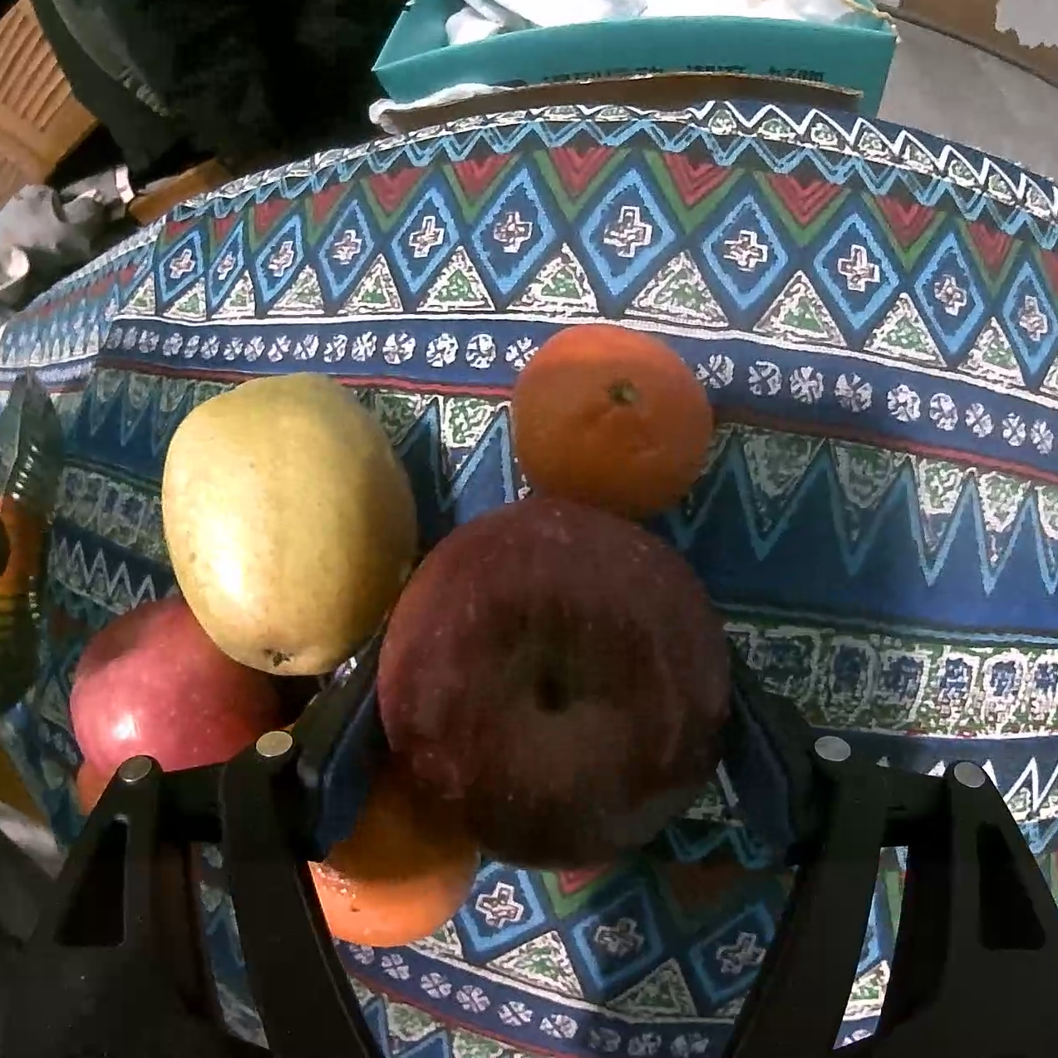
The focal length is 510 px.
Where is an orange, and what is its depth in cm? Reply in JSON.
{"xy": [613, 418], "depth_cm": 10.0}
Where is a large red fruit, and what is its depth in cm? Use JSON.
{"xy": [553, 684], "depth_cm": 8.0}
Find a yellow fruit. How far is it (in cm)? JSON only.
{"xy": [290, 515], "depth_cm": 9.4}
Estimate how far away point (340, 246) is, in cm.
16.5
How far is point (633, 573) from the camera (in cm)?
8.6
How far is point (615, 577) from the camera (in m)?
0.085
